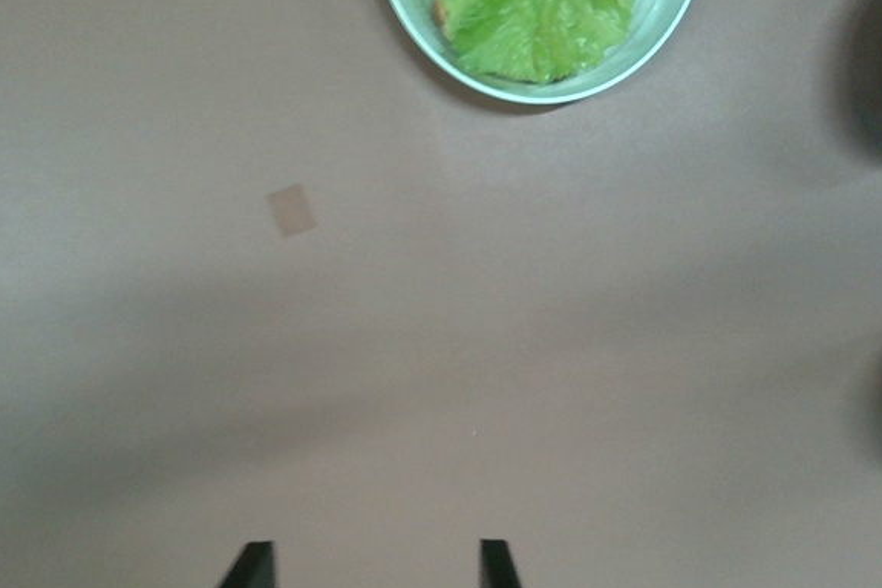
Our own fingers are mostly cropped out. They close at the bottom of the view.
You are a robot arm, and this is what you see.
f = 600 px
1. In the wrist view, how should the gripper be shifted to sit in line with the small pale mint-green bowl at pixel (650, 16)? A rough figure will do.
0.15 m to the right and 0.25 m up should do it.
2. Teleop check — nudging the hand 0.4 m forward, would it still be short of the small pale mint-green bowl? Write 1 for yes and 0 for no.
0
